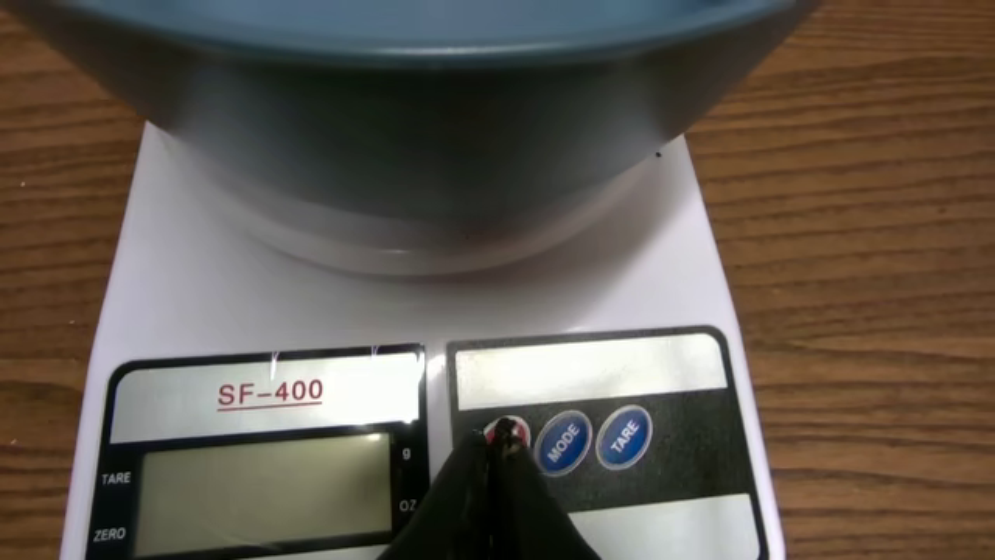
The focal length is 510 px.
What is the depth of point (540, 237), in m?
0.122
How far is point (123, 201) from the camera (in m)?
0.150
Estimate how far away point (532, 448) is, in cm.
11.2
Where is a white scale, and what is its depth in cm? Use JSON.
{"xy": [291, 380], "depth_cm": 11.2}
